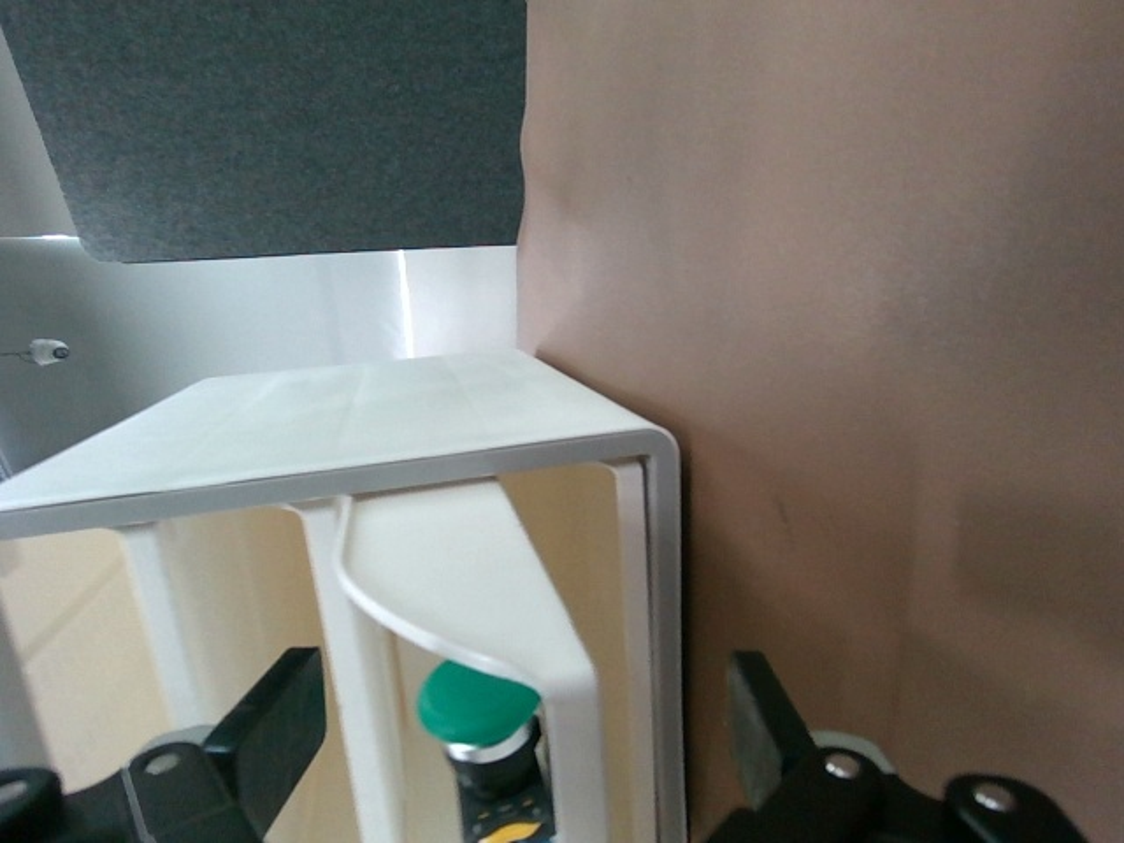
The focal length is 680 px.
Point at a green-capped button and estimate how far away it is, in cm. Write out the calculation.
Pixel: (466, 706)
Opposite edges: (419, 692), (518, 724)
Apparent size = √((518 - 419)² + (724 - 692)²) = 104 px
Real size ≈ 3.2 cm
Distance from the camera = focal length · real size / apparent size = 680 · 3.2 / 104 = 20.9 cm
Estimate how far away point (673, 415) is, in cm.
32.1
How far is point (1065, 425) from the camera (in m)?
0.126
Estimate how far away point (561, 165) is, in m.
0.482
